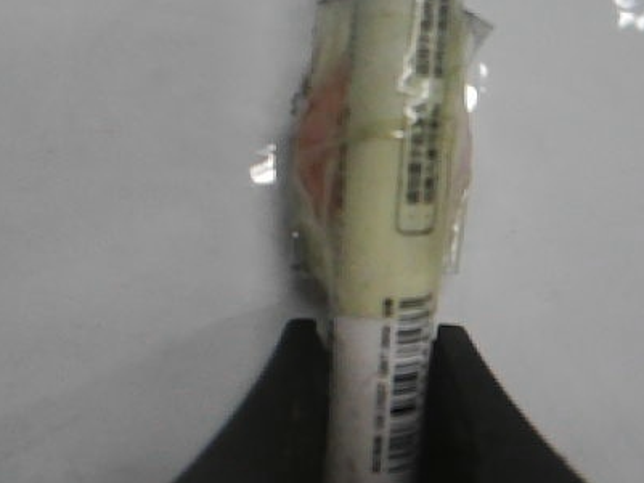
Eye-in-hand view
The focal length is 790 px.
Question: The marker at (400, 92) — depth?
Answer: 3.9 in.

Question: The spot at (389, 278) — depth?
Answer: 4.0 in.

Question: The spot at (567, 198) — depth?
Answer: 5.5 in.

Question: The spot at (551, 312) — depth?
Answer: 5.6 in.

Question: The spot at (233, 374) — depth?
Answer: 5.2 in.

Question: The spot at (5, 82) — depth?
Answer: 4.7 in.

